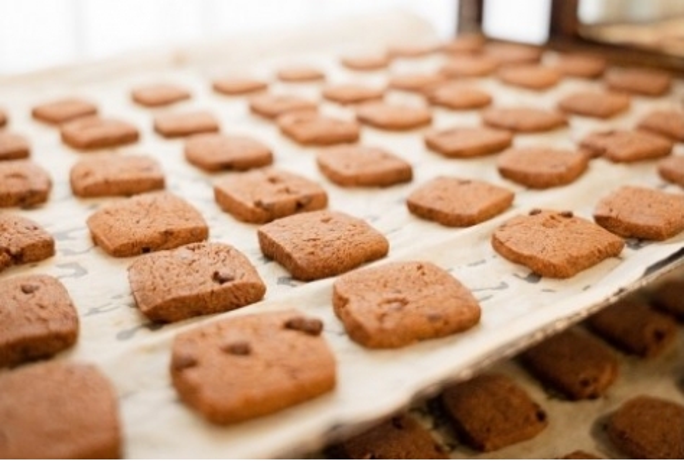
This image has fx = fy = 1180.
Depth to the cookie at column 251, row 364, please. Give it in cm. approx. 33.4 centimeters
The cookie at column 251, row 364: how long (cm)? approx. 4.6 centimeters
